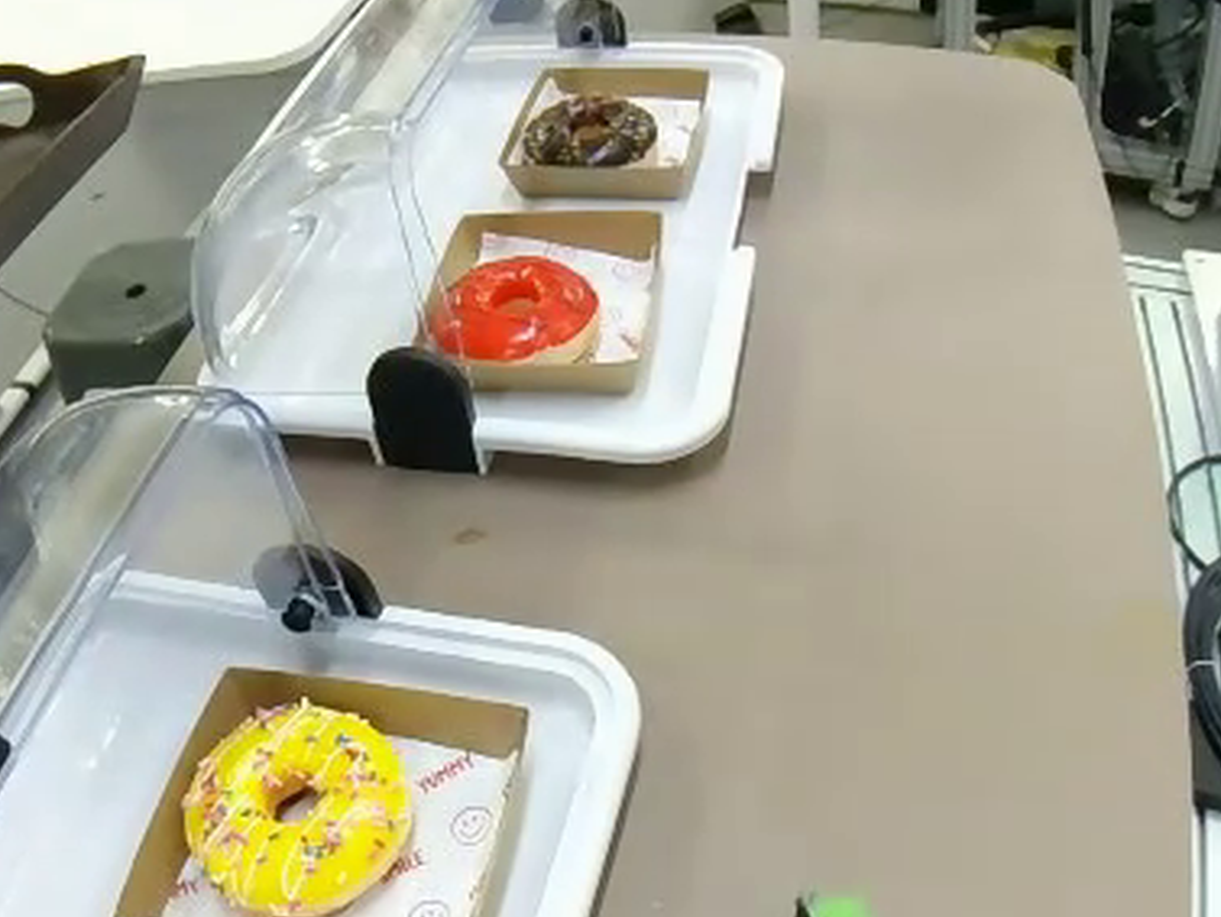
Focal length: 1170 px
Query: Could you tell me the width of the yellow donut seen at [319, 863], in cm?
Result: About 9.1 centimeters
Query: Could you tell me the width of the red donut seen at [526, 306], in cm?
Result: About 8.4 centimeters
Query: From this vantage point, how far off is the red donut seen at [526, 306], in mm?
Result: About 653 millimeters
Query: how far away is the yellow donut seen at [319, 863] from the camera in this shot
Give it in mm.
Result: About 448 millimeters
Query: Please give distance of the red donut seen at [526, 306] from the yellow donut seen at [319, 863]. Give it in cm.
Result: About 35.1 centimeters
